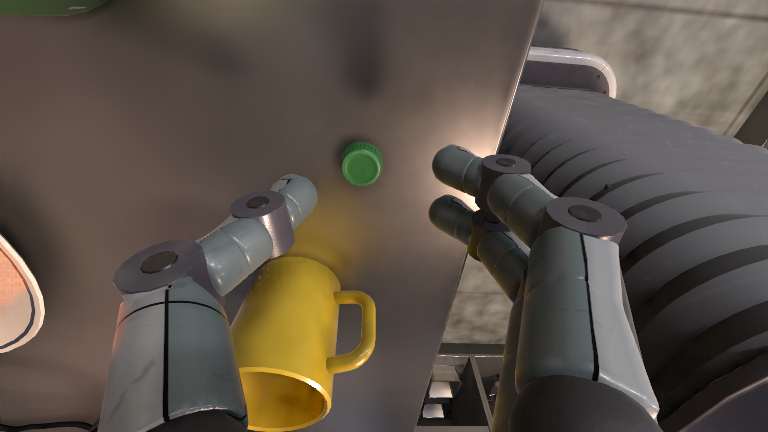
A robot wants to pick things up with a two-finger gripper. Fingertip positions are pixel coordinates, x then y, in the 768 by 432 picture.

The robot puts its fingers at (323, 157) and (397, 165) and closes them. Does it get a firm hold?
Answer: Yes

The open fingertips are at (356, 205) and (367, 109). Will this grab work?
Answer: Yes

